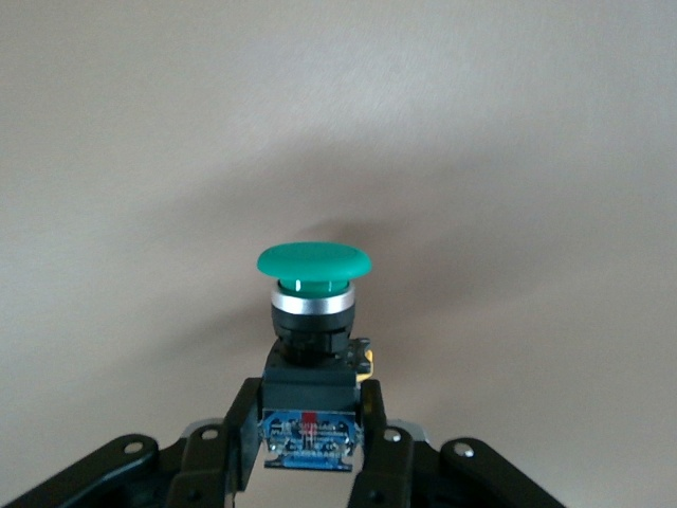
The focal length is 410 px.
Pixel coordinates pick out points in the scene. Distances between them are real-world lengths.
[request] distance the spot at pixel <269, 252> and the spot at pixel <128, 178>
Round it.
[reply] 12 centimetres
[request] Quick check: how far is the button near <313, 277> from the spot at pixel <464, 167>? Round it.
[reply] 12 centimetres
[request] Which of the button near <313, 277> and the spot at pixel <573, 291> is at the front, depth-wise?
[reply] The button near <313, 277>
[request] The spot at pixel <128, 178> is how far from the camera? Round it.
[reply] 22 centimetres
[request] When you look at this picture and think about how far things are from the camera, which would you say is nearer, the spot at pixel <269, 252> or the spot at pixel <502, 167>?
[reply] The spot at pixel <269, 252>
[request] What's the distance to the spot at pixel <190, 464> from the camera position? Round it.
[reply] 10 centimetres
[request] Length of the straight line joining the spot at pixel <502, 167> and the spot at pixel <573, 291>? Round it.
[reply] 8 centimetres
